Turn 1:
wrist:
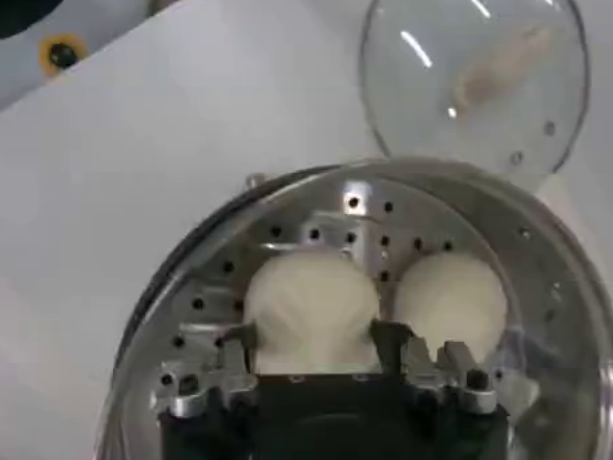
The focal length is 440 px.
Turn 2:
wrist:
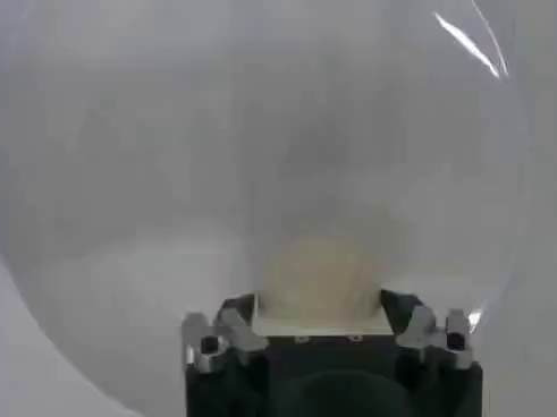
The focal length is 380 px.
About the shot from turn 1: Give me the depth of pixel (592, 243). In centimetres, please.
53
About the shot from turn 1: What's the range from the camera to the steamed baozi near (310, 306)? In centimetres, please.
20
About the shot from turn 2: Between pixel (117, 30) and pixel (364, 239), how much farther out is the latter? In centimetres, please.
4
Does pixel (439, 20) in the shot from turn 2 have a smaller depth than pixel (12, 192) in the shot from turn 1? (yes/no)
Yes.
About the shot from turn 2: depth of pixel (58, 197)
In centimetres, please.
21
